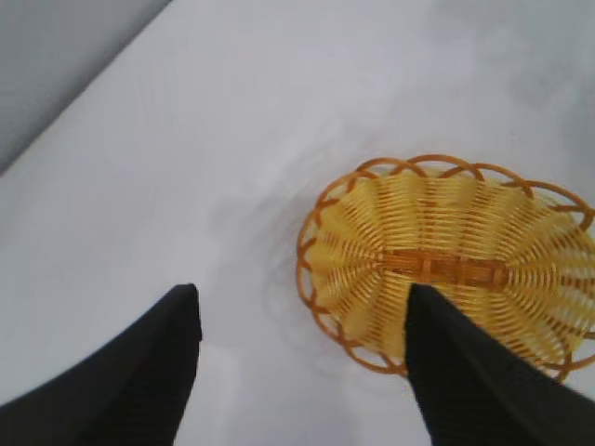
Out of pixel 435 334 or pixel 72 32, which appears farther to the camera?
pixel 72 32

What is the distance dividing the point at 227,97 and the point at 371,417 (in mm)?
233

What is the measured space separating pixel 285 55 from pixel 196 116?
0.073m

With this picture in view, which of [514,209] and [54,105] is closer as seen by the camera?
[514,209]

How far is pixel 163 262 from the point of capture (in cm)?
33.3

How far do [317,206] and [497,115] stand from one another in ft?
0.448

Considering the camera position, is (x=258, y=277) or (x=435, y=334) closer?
(x=435, y=334)

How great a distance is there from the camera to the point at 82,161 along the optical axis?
13.17 inches

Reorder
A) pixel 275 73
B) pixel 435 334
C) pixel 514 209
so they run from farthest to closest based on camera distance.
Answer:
pixel 275 73 → pixel 514 209 → pixel 435 334

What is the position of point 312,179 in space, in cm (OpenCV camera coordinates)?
(0.6, -2.1, 32.4)

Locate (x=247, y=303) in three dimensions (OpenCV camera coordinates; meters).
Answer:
(-0.038, 0.063, 0.328)

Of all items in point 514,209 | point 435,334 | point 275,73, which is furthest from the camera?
point 275,73

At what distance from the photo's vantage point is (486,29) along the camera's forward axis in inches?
12.26

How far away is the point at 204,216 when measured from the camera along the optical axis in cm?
33.2

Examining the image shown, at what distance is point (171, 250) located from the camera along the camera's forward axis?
0.333 meters

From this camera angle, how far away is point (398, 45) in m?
0.322

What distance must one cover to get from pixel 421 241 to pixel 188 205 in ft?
0.522

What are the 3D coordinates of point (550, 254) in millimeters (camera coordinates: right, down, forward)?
(138, 24, 270)

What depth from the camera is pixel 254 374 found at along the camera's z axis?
1.070 feet

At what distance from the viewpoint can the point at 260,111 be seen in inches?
12.84

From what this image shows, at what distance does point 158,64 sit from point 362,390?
25.8 centimetres

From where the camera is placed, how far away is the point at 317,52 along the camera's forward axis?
0.322 meters

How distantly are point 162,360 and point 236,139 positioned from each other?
246mm
